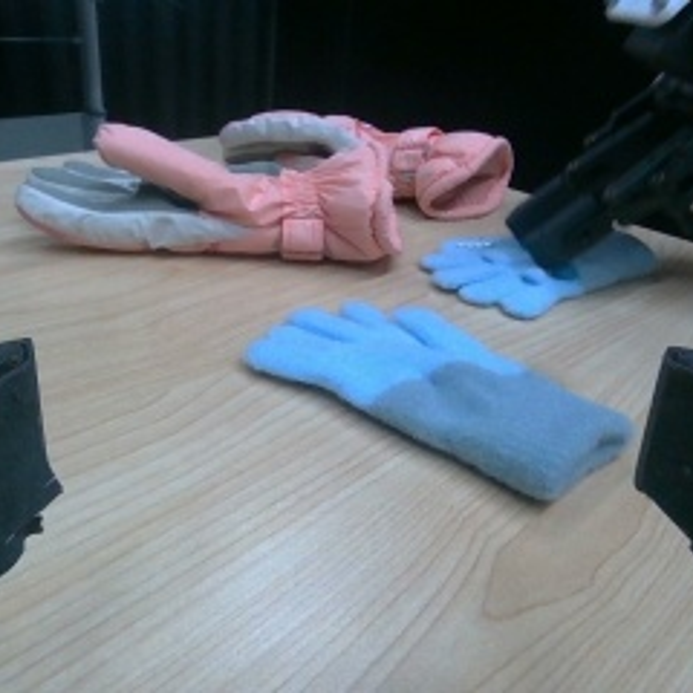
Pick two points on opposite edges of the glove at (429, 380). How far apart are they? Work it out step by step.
True size ~ 13.0 cm
Opposite edges: (292, 316), (604, 461)
Size in the image = sqrt((604 - 292)**2 + (461 - 316)**2) = 344 px
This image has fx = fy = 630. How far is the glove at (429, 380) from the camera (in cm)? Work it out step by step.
Depth = focal length * true size / size in the image = 630 * 13.0 / 344 = 23.8 cm
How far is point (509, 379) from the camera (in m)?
0.22
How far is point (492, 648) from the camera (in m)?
0.15
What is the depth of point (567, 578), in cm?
16.8
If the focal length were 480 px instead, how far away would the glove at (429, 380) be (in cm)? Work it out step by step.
Depth = focal length * true size / size in the image = 480 * 13.0 / 344 = 18.1 cm
